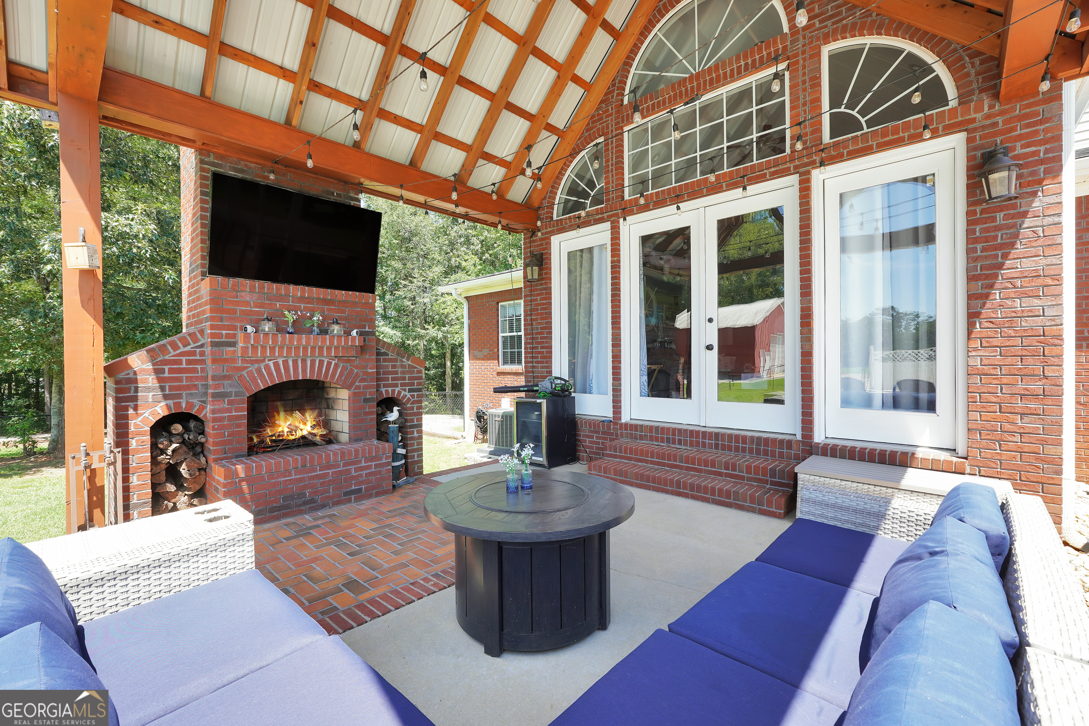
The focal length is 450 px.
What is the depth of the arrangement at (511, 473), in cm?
261.3
